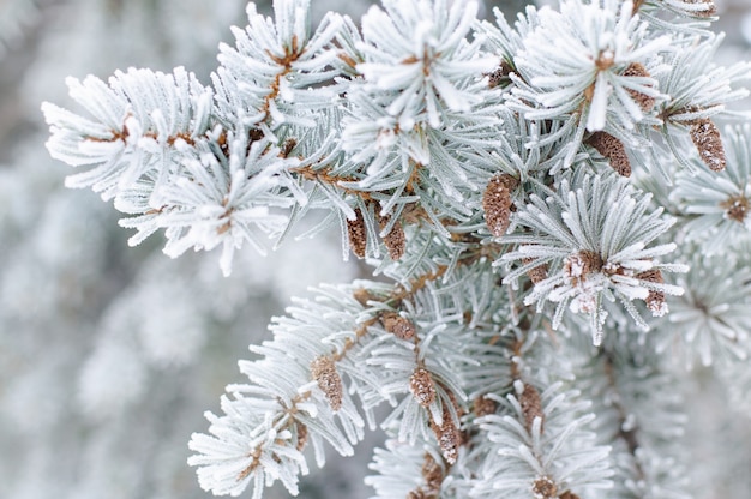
How about the frosted branchlet at (593, 252), does it exceed 7.3 centimeters across? -> nope
Ignore everything else; how wide is the small cone at (498, 203)? -> Roughly 1.0 centimeters.
Please report the distance between the lens and the frosted branchlet at (593, 252). -> It's about 35.9 centimeters away.
Between the small cone at (498, 203) and the frosted branchlet at (593, 252), how far is it? -> About 3.6 centimeters.
Please estimate the real-world length of the small cone at (498, 203), taking its longest visible dimension. -> It measures roughly 2.1 centimeters.
